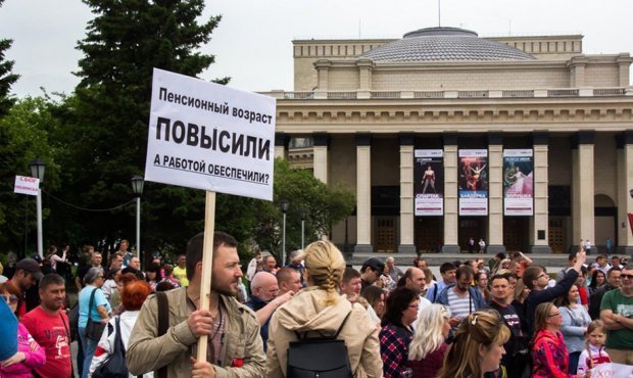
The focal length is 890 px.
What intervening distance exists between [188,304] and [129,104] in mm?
29533

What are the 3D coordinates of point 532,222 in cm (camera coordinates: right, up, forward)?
(1757, -270, 7231)

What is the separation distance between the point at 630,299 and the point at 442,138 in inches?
2530

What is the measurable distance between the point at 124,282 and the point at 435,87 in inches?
2828

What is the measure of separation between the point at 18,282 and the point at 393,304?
4.75m

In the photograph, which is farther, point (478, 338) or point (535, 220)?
point (535, 220)

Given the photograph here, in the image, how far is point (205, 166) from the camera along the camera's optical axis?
5203 mm

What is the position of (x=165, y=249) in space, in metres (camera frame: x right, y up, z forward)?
(-6.69, -2.70, 39.47)

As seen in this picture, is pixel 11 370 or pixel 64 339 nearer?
pixel 11 370

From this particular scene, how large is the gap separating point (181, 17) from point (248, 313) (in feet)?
107

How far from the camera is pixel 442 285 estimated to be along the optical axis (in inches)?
493

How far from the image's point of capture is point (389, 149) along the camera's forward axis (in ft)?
258

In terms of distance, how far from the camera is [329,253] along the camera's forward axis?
5.23 meters

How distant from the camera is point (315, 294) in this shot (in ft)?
16.9

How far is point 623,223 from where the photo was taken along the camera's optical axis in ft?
240

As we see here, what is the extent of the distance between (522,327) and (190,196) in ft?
83.5

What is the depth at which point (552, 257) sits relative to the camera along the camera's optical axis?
67.3 meters

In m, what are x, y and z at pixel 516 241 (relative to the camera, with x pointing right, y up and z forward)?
(17.37, -4.57, 77.31)

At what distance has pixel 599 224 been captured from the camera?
2980 inches

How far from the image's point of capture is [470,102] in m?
71.9

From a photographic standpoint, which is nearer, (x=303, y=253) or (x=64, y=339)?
(x=303, y=253)

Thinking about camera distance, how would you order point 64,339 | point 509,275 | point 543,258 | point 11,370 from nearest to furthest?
1. point 11,370
2. point 64,339
3. point 509,275
4. point 543,258

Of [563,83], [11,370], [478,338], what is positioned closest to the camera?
[478,338]
